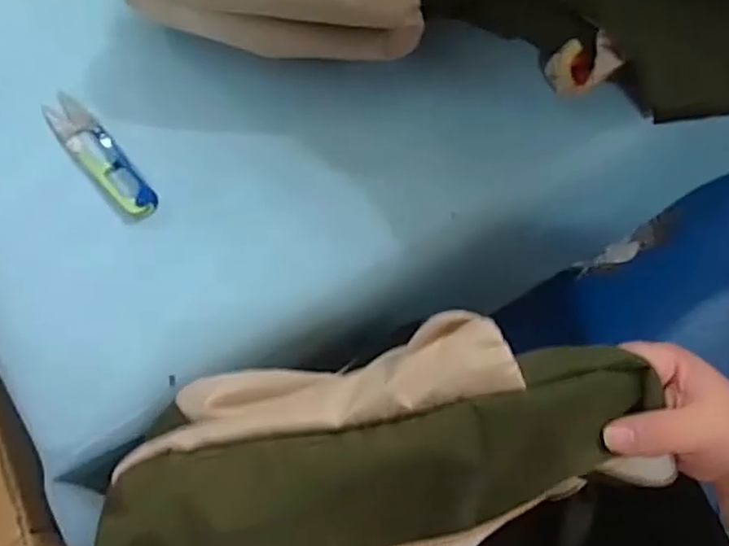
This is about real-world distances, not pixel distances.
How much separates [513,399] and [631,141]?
0.28 meters

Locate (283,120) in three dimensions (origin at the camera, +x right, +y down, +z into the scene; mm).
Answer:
(-53, -107, 493)

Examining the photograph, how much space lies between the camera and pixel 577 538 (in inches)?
20.54

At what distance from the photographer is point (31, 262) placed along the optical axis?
1.493 ft

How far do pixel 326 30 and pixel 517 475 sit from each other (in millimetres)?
313

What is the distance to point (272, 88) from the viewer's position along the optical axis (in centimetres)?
50.3

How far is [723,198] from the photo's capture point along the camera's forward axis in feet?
3.99

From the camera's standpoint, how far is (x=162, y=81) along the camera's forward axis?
1.694 ft

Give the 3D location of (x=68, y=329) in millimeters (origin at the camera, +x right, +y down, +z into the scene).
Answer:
(-178, 37, 434)

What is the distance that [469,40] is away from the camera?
0.49 meters

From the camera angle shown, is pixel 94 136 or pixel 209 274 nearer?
pixel 209 274

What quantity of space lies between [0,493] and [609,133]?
49.0cm

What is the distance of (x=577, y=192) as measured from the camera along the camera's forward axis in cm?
51.8

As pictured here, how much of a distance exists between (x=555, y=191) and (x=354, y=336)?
0.19 m

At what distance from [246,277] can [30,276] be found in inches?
5.14

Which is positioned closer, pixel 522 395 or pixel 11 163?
pixel 522 395

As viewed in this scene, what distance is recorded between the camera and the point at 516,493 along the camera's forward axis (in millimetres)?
302

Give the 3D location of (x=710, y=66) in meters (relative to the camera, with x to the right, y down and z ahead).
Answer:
(0.222, -0.132, 0.405)

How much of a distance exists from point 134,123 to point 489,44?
0.26 m

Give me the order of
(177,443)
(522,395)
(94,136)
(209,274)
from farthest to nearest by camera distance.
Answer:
(94,136), (209,274), (177,443), (522,395)

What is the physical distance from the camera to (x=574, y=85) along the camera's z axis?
0.46 meters

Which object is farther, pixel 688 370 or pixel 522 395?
pixel 688 370

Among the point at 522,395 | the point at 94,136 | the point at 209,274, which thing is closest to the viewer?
the point at 522,395
